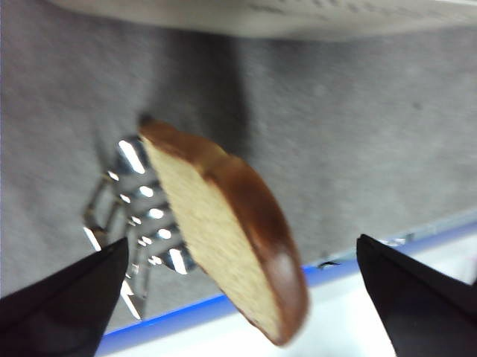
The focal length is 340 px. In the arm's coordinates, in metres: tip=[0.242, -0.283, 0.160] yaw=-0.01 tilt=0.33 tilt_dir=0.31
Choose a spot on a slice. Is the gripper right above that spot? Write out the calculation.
Slice: pixel (224, 231)
Where the gripper would land: (228, 233)
Error right in the picture ~ 0.002 m
Error up in the picture ~ -0.004 m
Picture right, in the arm's axes = (cos(yaw), sin(yaw)) = (cos(-0.01), sin(-0.01)) = (1.000, -0.010)
Picture up, in the arm's axes = (-sin(yaw), cos(yaw)) = (0.010, 1.000)
Move = error right * picture right + error up * picture up = 0.002 * (1.000, -0.010) + (-0.004) * (0.010, 1.000) = (0.002, -0.004) m
Goal = tip + move = (0.242, -0.283) + (0.002, -0.004) = (0.244, -0.287) m
Distance to move = sqrt(0.002**2 + (-0.004)**2) = 0.004 m
Lined up (within 0.02 m)? 0.004 < 0.02, so yes
